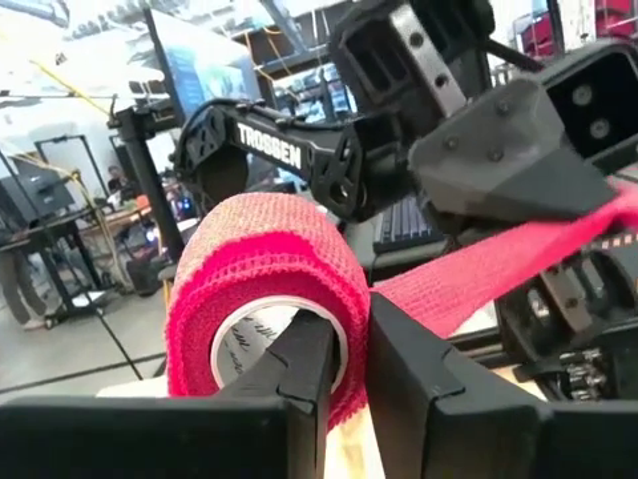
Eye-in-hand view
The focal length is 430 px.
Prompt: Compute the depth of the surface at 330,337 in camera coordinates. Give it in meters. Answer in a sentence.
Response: I'd estimate 0.080 m.

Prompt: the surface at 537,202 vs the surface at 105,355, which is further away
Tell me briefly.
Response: Looks like the surface at 105,355.

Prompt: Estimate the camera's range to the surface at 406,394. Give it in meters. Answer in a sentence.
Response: I'd say 0.073 m.

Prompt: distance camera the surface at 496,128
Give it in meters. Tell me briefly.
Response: Depth: 0.167 m.

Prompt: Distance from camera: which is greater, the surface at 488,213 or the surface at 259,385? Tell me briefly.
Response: The surface at 488,213, by depth.

